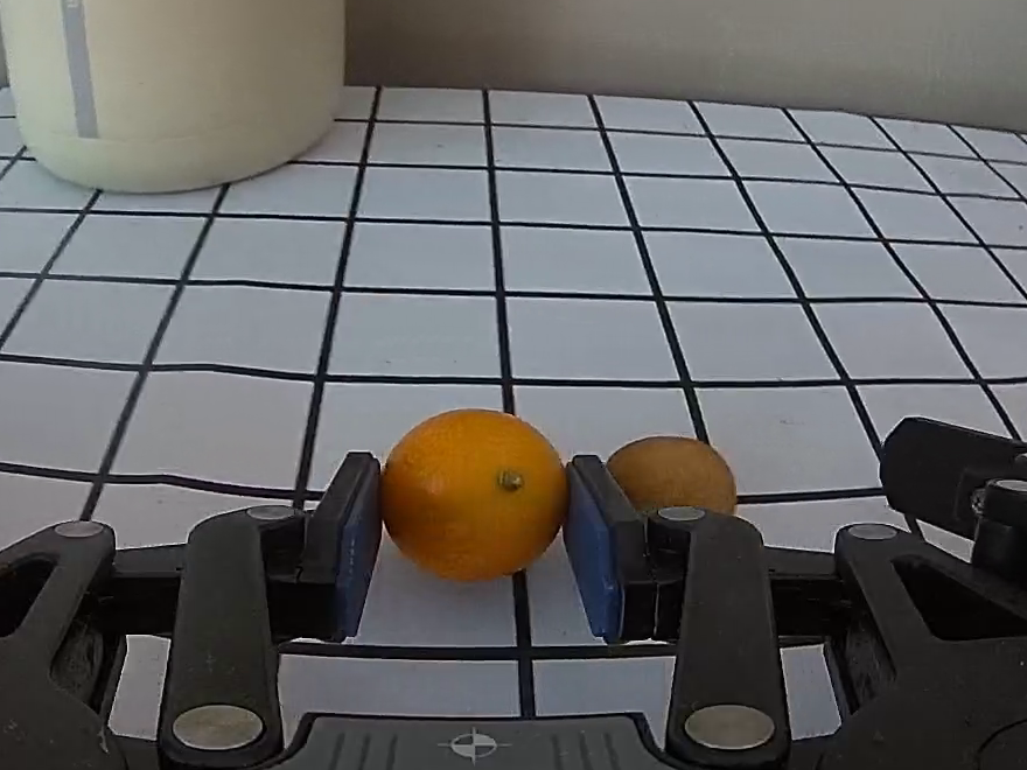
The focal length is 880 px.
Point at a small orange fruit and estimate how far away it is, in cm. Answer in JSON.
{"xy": [472, 483], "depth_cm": 14.0}
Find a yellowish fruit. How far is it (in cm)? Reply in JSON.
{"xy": [659, 473], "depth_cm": 15.4}
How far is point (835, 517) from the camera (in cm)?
18.6
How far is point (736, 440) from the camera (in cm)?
20.8
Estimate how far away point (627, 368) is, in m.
0.232
